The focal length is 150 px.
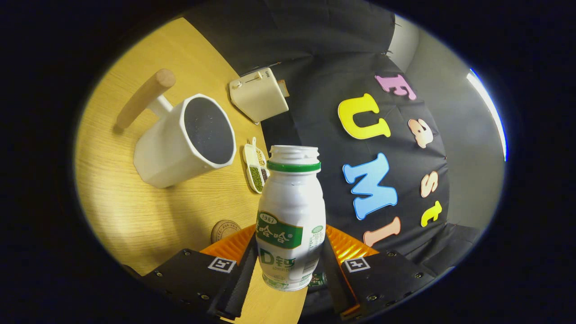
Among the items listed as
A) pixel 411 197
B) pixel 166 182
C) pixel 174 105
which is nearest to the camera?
pixel 166 182

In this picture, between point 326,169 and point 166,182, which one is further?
point 326,169

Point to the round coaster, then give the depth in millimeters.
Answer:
[223,230], 187 millimeters

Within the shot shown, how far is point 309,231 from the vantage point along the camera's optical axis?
9.4cm

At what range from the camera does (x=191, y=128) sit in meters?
0.127

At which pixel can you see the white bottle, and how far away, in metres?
(290, 216), 0.090 metres

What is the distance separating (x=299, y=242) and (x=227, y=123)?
0.142 m

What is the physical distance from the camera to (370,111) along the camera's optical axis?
0.689 m

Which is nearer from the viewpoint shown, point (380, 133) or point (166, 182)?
point (166, 182)

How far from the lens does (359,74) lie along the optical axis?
69.5 cm

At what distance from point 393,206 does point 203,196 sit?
0.873 meters

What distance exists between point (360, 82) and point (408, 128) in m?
0.447

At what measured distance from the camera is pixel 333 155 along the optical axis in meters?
0.709

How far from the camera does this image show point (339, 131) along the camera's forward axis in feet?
2.325

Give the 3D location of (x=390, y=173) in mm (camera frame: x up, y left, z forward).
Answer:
(-36, -540, 665)

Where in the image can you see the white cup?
(184, 141)

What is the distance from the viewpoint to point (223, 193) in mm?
240

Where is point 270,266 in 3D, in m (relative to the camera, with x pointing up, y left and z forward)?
(-0.100, 0.017, 0.101)

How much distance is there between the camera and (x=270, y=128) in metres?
0.753

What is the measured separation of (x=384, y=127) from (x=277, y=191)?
2.746ft
